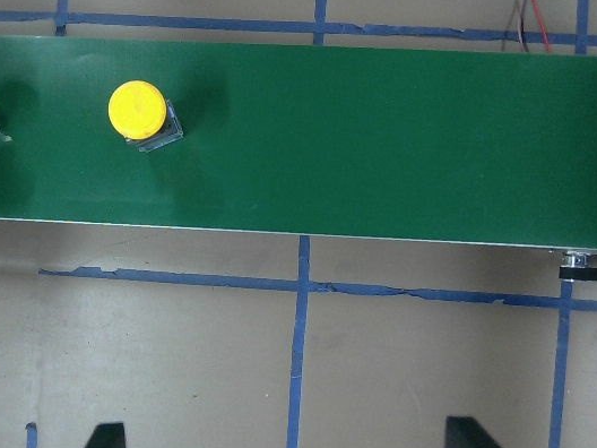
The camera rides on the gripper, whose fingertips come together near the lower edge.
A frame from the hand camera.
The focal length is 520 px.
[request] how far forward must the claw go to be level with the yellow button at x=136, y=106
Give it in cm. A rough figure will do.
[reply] about 22 cm
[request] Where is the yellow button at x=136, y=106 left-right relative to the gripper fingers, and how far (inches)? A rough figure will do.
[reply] left by 3 in
